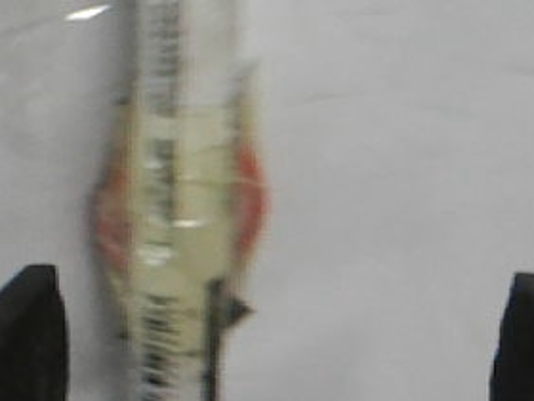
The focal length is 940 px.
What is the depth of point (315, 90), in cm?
18.0
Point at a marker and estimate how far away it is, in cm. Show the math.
Pixel: (184, 134)
Edges: (128, 148), (237, 152)
Apparent size = √((237 - 128)² + (152 - 148)²) = 109 px
Physical size ≈ 1.8 cm
Depth = focal length · physical size / apparent size = 940 · 1.8 / 109 = 15.5 cm
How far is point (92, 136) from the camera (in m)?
0.169
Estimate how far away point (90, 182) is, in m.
0.171
